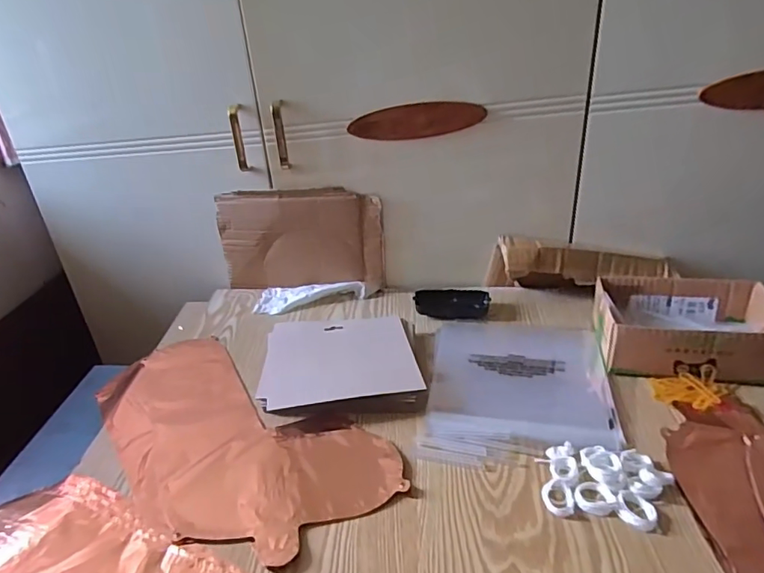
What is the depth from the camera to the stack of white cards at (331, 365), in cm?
69.7
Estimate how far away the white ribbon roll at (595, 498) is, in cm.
48.6
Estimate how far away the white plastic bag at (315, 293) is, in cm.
88.2
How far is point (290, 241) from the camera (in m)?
0.85
